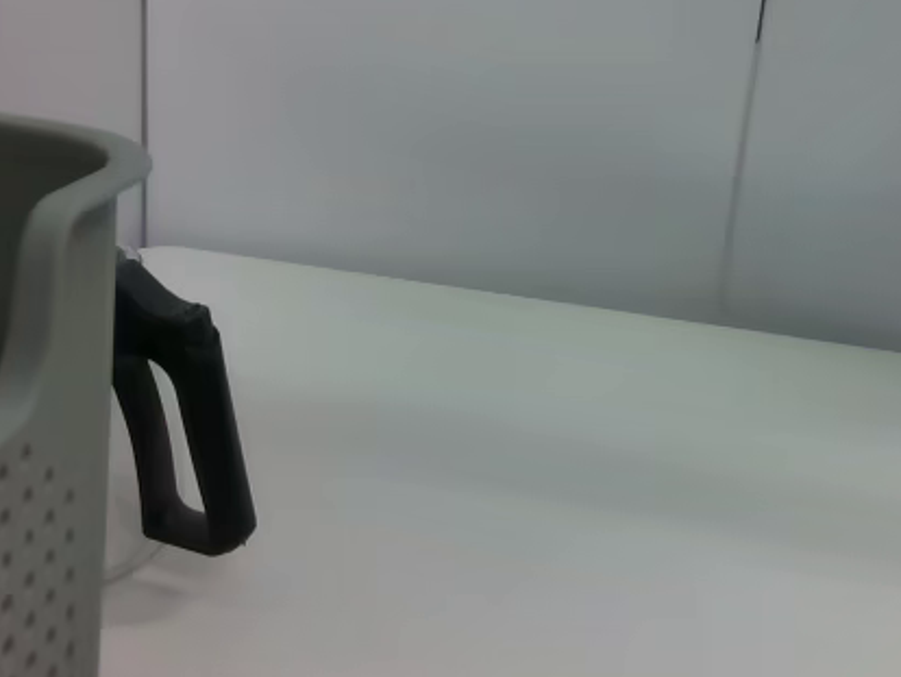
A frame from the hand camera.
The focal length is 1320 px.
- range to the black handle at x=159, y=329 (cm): 45
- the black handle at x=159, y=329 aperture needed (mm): 40
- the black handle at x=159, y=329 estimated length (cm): 10
